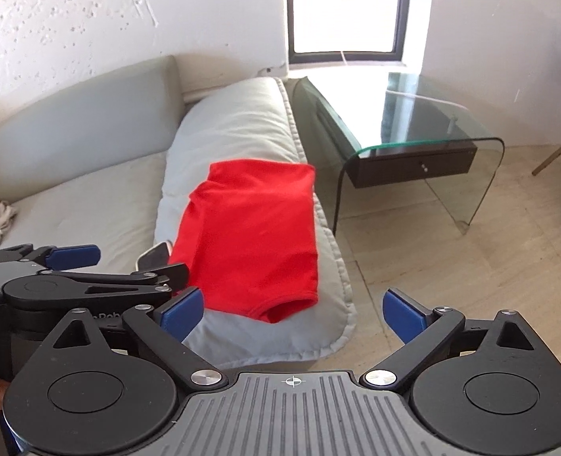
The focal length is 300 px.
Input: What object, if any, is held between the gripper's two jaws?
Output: The gripper isn't holding anything between its jaws.
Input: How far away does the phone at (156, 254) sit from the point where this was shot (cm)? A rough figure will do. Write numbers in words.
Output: Fifty centimetres.
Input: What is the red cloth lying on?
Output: It is lying on the light grey padded seat.
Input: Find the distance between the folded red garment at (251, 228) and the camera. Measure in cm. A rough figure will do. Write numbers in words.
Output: Forty-one centimetres.
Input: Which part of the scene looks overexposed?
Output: The window
